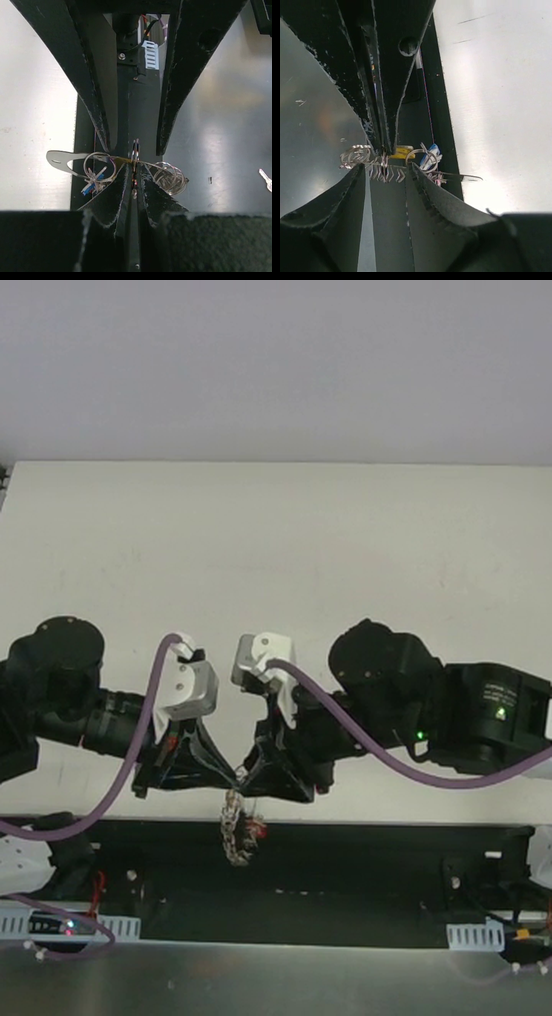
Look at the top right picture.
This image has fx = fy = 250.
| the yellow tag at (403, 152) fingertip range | 33 millimetres |
